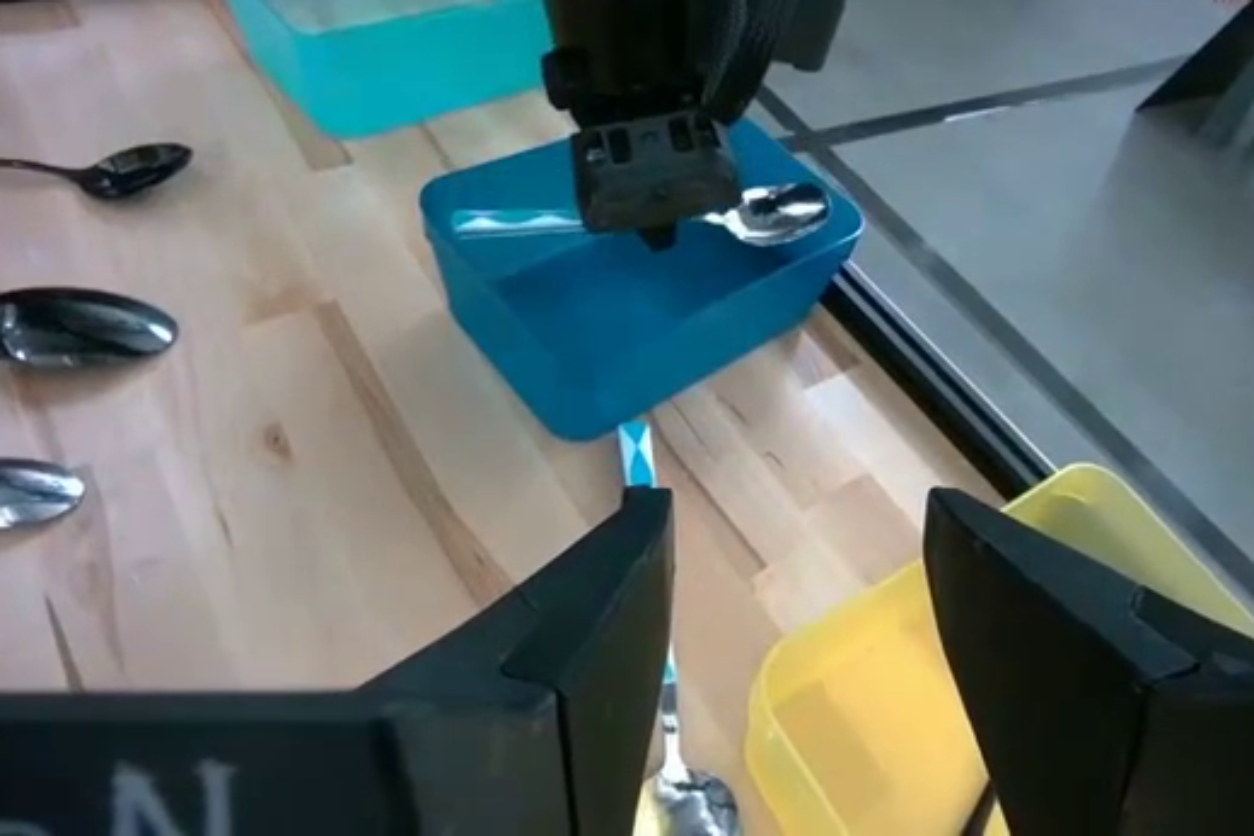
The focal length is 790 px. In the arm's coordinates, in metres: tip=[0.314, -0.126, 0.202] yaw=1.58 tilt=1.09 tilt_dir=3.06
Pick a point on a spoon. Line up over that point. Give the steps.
Spoon: pixel (49, 327)
Where the gripper would land: below the image
Error right in the image ≈ -0.270 m
Error up in the image ≈ 0.171 m
Image right, in the arm's axes = (cos(yaw), sin(yaw)) = (cos(1.58), sin(1.58)) = (-0.009, 1.000)
Image up, in the arm's axes = (-sin(yaw), cos(yaw)) = (-1.000, -0.009)
Move = error right × image right + error up × image up = -0.270 × (-0.009, 1.000) + 0.171 × (-1.000, -0.009) = (-0.169, -0.272) m
New position = tip + move = (0.314, -0.126) + (-0.169, -0.272) = (0.145, -0.398) m
Length of the move = √((-0.169)² + (-0.272)²) = 0.320 m
Already lined up (within 0.02 m)? 0.320 ≥ 0.02, so no
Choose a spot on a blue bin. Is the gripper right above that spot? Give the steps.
Blue bin: pixel (607, 320)
Where the gripper would land: below the image
Error right in the image ≈ -0.048 m
Error up in the image ≈ 0.235 m
Image right, in the arm's axes = (cos(yaw), sin(yaw)) = (cos(1.58), sin(1.58)) = (-0.009, 1.000)
Image up, in the arm's axes = (-sin(yaw), cos(yaw)) = (-1.000, -0.009)
Move = error right × image right + error up × image up = -0.048 × (-0.009, 1.000) + 0.235 × (-1.000, -0.009) = (-0.235, -0.050) m
New position = tip + move = (0.314, -0.126) + (-0.235, -0.050) = (0.079, -0.176) m
Length of the move = √((-0.235)² + (-0.050)²) = 0.240 m
Lined up (within 0.02 m)? 0.240 ≥ 0.02, so no
